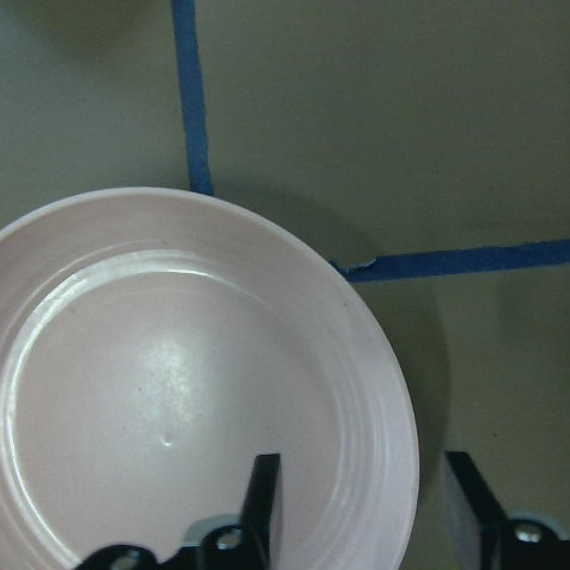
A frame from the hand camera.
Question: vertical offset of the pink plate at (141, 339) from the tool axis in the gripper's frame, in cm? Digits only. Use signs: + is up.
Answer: 2.5

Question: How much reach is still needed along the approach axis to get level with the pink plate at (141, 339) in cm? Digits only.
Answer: 8.4

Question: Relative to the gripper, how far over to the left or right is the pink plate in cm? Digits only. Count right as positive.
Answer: -9.0

